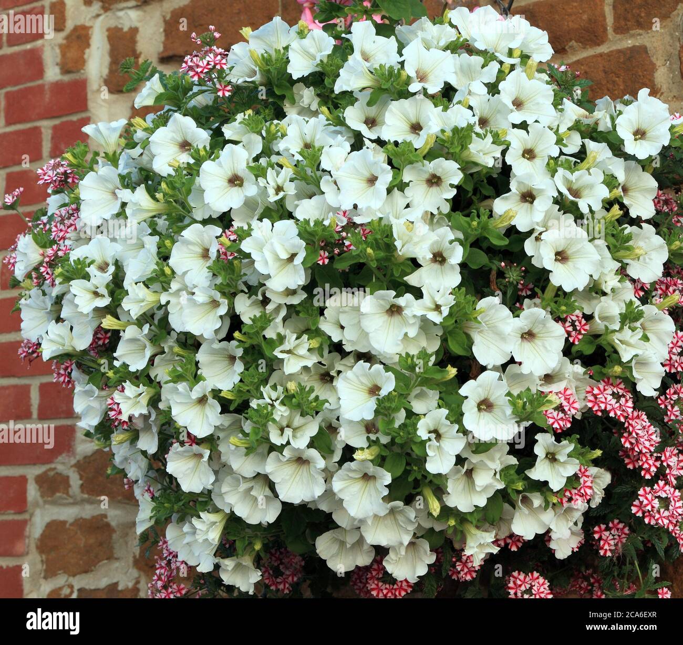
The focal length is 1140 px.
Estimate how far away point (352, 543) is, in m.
1.159
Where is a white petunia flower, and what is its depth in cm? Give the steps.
Position in the image: (644, 125)
Edge pixels: (641, 158), (648, 89)
Span in pixels = √((648 - 641)² + (158 - 89)²) = 69 px
True span ≈ 7.3 cm
Depth = focal length · true span / span in pixels = 1140 · 7.3 / 69 = 120.6 cm
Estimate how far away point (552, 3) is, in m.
1.579
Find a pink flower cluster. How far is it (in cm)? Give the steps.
Position in the image: (376, 582)
Edge pixels: (351, 574), (410, 590)
Span in pixels = √((410 - 351)² + (590 - 574)²) = 61 px
True span ≈ 6.6 cm
Depth = focal length · true span / span in pixels = 1140 · 6.6 / 61 = 123.3 cm
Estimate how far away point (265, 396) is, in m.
1.110
